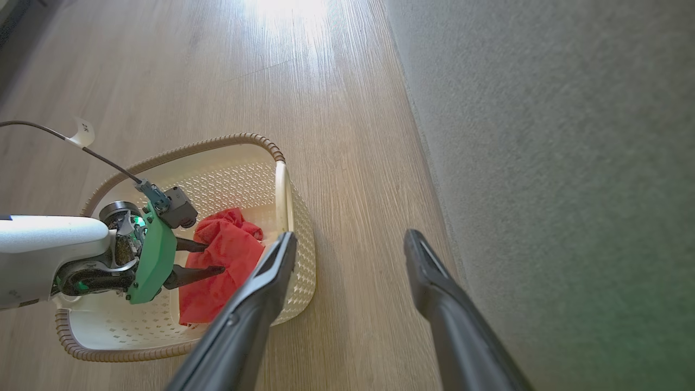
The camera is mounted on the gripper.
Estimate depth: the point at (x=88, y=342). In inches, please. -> 11.7in.
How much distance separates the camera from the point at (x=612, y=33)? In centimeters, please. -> 7.0cm.
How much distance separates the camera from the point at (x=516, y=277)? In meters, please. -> 0.127m.
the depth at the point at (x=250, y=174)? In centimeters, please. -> 33.5cm.
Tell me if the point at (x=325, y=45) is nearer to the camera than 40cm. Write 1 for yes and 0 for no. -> 0
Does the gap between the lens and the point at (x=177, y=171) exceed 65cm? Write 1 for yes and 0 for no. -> 0
